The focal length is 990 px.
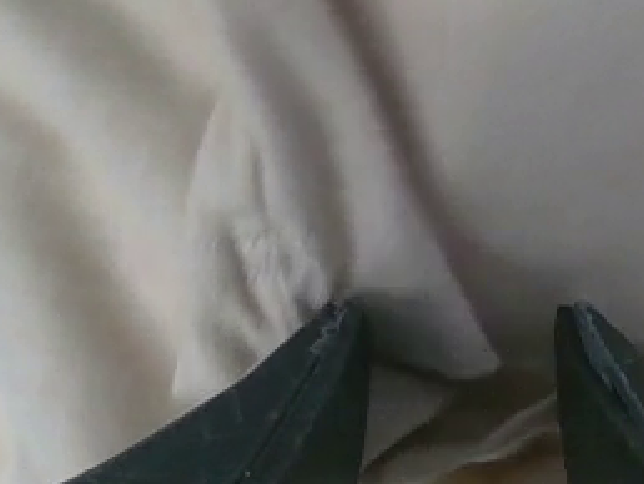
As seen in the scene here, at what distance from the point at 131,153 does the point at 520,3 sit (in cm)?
7.0

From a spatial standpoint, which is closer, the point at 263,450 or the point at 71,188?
the point at 263,450

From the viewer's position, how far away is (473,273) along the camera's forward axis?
160 millimetres

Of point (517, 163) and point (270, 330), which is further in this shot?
point (270, 330)

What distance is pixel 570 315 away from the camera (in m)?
0.135

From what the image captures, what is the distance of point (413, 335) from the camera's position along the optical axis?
163 mm

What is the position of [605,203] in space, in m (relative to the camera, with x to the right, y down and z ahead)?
(0.044, -0.006, 0.147)

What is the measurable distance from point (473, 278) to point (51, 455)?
89 millimetres

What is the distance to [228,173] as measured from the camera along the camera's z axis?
163 mm

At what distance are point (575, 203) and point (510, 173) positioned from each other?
0.037ft

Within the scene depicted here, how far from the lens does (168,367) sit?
0.184m

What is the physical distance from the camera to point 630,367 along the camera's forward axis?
109 mm

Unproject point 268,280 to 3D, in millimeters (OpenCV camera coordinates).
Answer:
(-8, 6, 167)

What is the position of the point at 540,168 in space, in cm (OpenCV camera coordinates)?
(3.4, -1.1, 14.8)

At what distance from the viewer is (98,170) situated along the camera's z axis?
173 mm

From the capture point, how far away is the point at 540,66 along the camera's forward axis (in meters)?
0.141

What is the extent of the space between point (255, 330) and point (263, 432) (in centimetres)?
7.7

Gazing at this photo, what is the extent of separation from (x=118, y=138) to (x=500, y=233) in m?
0.065

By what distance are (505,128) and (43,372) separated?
9.7cm

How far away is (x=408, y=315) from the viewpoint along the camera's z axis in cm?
16.3

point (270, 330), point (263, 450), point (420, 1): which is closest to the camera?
point (263, 450)

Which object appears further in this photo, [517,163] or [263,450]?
[517,163]

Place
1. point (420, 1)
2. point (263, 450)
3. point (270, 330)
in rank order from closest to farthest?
point (263, 450) < point (420, 1) < point (270, 330)
